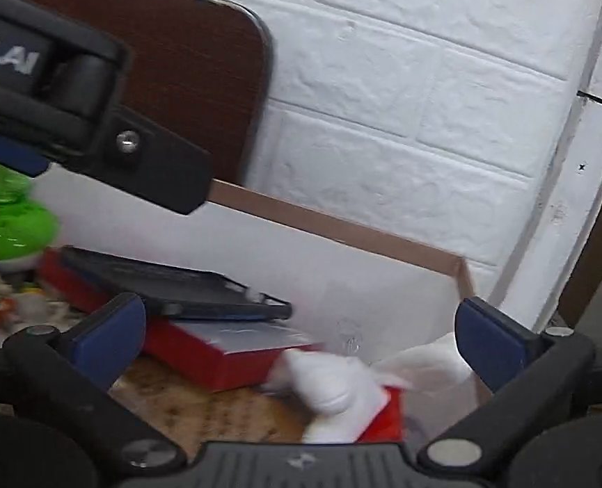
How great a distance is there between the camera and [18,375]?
77 millimetres

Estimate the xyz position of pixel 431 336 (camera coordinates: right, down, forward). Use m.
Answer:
(0.082, 0.059, 0.319)

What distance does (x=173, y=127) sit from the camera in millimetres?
327

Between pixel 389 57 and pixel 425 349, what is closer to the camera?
pixel 425 349

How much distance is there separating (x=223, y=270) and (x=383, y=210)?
12.5 centimetres

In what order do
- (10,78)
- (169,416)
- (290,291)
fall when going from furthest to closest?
(290,291) → (169,416) → (10,78)

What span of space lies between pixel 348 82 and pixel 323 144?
0.048m

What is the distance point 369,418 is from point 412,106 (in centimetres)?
22.7

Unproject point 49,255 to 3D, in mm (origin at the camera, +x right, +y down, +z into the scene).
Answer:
(-138, 9, 262)

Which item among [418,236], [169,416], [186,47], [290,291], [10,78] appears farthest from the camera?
[418,236]

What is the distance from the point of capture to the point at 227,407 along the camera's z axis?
21.1cm

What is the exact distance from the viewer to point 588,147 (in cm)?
31.8

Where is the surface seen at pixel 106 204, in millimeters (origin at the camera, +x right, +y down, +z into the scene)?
(-131, -24, 334)

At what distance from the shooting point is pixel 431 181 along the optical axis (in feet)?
1.196

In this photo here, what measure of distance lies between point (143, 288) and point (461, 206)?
0.241 meters

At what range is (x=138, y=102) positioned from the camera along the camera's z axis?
1.064 feet

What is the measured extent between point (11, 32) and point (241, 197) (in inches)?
10.16

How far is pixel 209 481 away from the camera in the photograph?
5.6cm

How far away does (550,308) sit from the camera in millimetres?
367

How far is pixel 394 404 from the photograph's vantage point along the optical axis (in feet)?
0.695

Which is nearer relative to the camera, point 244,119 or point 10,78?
point 10,78
